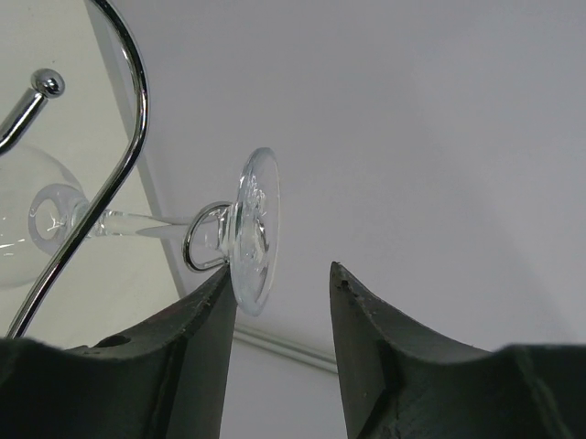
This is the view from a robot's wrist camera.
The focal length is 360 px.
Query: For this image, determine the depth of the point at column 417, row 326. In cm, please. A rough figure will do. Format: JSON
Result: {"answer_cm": 8}
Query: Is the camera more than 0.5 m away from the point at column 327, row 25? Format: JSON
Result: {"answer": false}
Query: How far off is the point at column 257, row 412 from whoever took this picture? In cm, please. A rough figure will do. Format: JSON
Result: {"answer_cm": 68}
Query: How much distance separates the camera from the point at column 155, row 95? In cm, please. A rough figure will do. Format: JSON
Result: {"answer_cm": 51}
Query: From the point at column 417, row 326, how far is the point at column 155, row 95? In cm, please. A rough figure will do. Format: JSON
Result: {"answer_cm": 53}
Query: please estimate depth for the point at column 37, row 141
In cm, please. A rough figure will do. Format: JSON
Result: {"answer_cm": 41}
